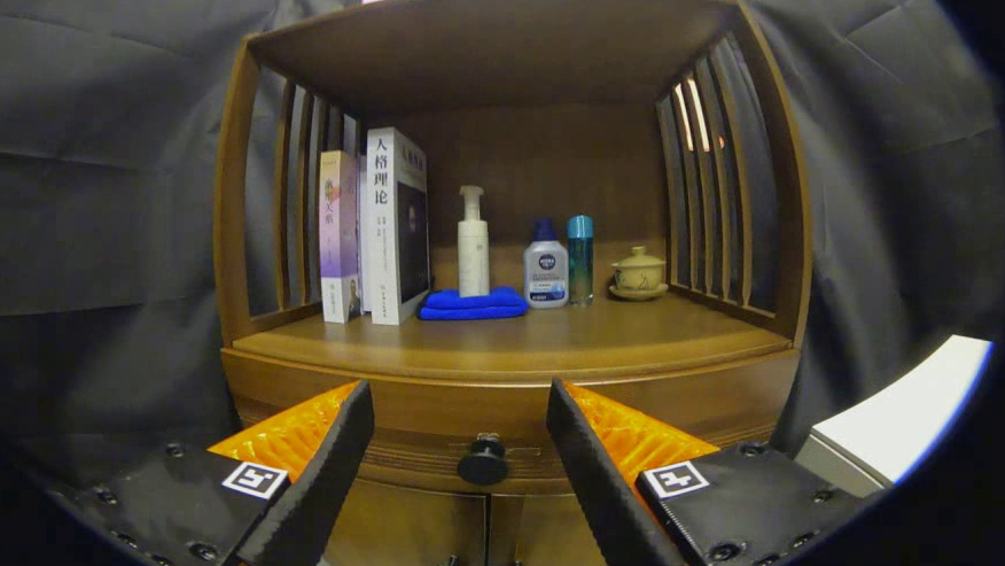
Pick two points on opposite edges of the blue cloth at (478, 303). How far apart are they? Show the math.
Physical span ≈ 12.7 cm
Edge pixels: (423, 306), (524, 302)
Apparent span = √((524 - 423)² + (306 - 302)²) = 101 px
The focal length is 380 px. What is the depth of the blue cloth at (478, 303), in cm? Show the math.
Depth = focal length × physical span / apparent span = 380 × 12.7 / 101 = 47.8 cm
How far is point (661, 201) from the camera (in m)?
0.581
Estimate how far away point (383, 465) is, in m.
0.269
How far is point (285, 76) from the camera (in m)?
0.426
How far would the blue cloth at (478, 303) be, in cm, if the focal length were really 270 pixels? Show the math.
Depth = focal length × physical span / apparent span = 270 × 12.7 / 101 = 34.0 cm
